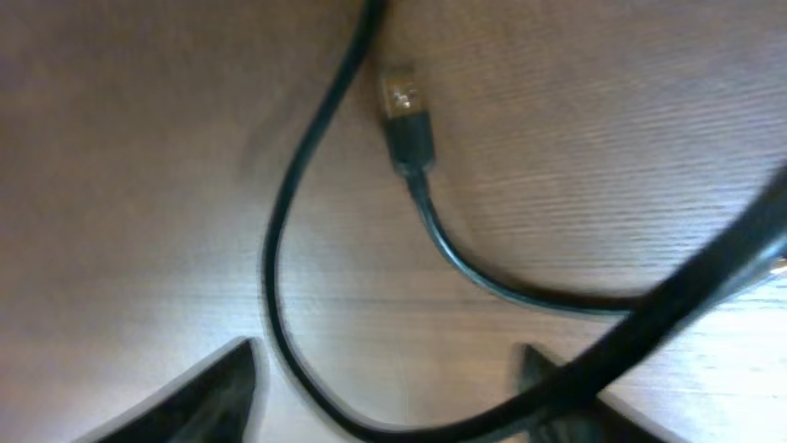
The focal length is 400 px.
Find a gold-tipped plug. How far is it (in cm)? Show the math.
Position in the image: (402, 99)
Edge pixels: (396, 67), (405, 114)
Size in pixels = √((405 − 396)² + (114 − 67)²) = 48 px
True size ≈ 1.6 cm
Depth = focal length × true size ÷ size in pixels = 400 × 1.6 ÷ 48 = 13.3 cm
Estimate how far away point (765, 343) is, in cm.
13.8
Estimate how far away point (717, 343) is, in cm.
14.3
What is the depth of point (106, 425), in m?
0.34
